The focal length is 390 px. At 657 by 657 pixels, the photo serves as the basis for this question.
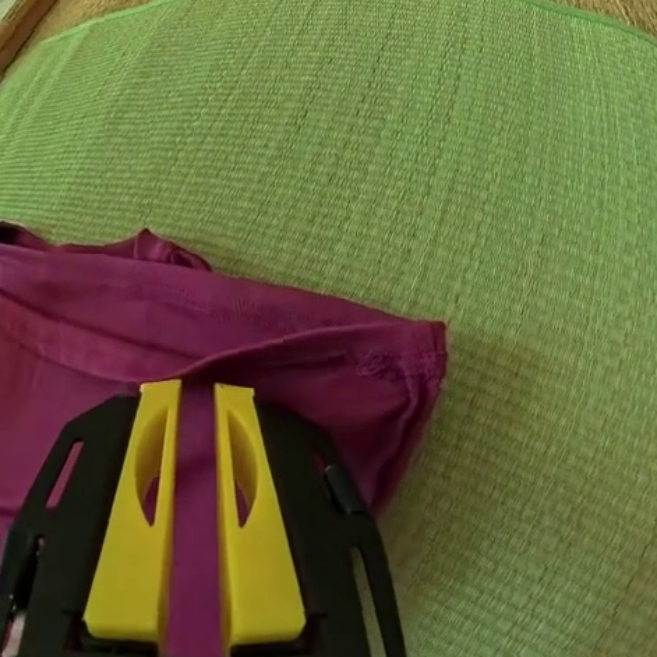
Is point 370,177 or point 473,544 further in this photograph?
point 370,177

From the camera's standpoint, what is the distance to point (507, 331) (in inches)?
8.25

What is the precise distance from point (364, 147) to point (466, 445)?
0.19m

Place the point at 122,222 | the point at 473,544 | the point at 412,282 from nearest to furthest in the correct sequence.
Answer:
the point at 473,544 < the point at 412,282 < the point at 122,222

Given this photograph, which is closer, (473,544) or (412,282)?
(473,544)

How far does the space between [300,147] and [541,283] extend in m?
0.18

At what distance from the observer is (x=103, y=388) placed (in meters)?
0.23

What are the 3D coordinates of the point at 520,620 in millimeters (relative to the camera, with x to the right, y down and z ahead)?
(113, 138, 161)

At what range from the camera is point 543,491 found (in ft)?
0.59

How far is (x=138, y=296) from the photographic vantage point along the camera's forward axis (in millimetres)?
238

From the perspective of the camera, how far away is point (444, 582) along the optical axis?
0.17 meters

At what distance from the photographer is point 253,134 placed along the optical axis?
0.922ft

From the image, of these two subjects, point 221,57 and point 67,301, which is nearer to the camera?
point 67,301

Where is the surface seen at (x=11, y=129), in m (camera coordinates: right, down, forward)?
(-0.405, -0.307, 0.391)

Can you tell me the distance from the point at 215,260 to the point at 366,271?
0.10 metres

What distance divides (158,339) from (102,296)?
0.06 metres

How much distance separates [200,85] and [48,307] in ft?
0.79

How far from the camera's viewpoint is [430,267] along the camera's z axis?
0.23 metres

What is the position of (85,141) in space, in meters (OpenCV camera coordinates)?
(-0.229, -0.204, 0.328)

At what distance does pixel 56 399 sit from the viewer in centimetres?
24.0

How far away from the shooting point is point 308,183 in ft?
0.85

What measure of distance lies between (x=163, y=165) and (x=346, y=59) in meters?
0.17

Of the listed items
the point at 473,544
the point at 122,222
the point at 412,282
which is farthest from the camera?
the point at 122,222
